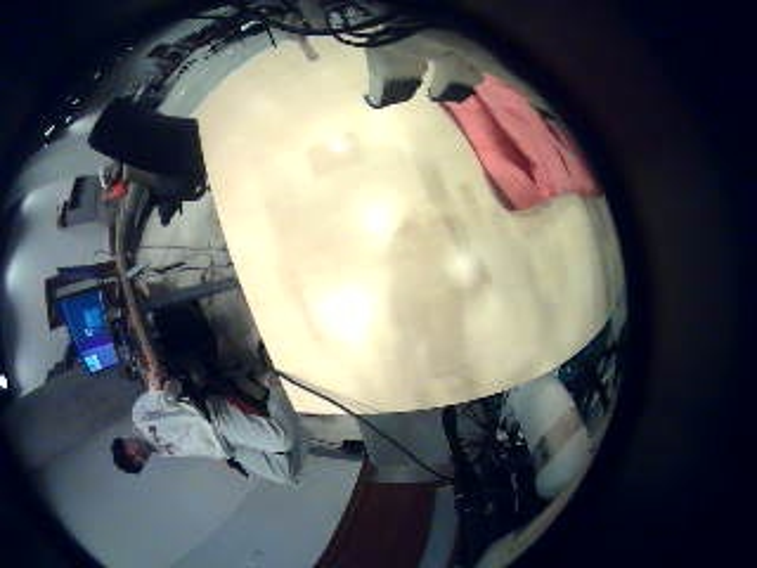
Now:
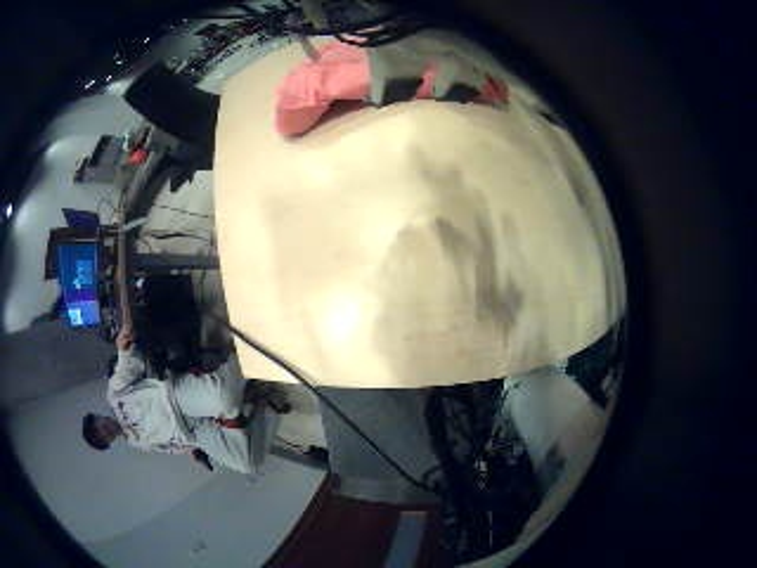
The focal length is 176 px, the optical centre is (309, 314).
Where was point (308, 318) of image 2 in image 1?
[352, 369]
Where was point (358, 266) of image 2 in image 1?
[390, 330]
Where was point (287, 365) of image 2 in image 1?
[336, 402]
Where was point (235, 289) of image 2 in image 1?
[278, 346]
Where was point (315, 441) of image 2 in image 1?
[348, 435]
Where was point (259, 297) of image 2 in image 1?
[303, 353]
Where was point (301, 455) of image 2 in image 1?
[336, 451]
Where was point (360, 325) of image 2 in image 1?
[395, 372]
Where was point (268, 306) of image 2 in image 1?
[314, 360]
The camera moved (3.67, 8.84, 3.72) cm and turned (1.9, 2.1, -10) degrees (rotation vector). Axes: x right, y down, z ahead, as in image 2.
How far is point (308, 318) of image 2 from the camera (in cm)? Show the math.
Match in image 1: (352, 369)
Lens distortion: small
Without the rotation = (352, 369) rotated by (-1.9, -2.1, 10) degrees = (335, 381)
Disparity in y = 381 − 318 = 63 px
Pixels from centre = 381 − 314 = 67 px
Depth = (focal length × move down − pixels from centre × move ahead) ÷ disparity = (176 × 8.84 − 67 × 3.72) ÷ 63 = (1555.84 − 249.24) ÷ 63 = 1306.6 ÷ 63 = 20.7 cm
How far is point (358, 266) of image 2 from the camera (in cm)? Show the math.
Match in image 1: (390, 330)
Lens distortion: small
Without the rotation = (390, 330) rotated by (-1.9, -2.1, 10) degrees = (378, 349)
Disparity in y = 349 − 266 = 83 px
Pixels from centre = 349 − 314 = 35 px
Depth = (focal length × move down − pixels from centre × move ahead) ÷ disparity = (176 × 8.84 − 35 × 3.72) ÷ 83 = (1555.84 − 130.2) ÷ 83 = 1425.64 ÷ 83 = 17.2 cm
